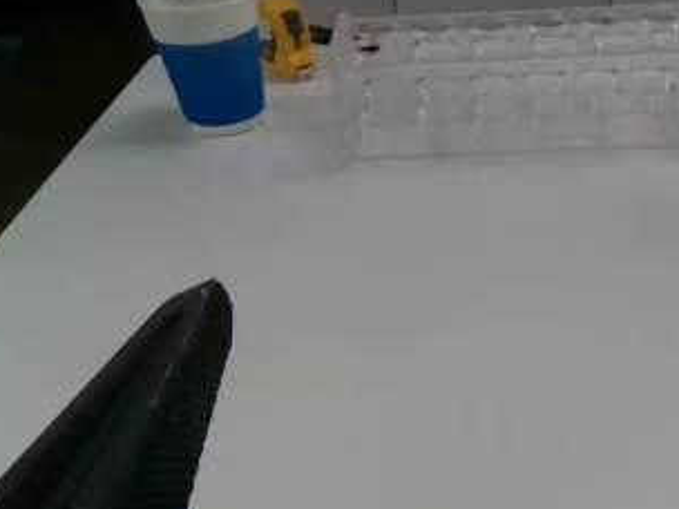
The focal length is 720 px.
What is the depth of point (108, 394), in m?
0.09
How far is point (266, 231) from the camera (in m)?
0.41
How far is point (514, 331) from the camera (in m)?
0.34
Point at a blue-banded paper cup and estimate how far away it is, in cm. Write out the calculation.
Pixel: (199, 14)
Edge pixels: (163, 59), (257, 52)
Span in the image = sqrt((257 - 163)^2 + (59 - 52)^2) = 94 px
Real span ≈ 6.1 cm
Depth = focal length * real span / span in the image = 720 * 6.1 / 94 = 46.7 cm
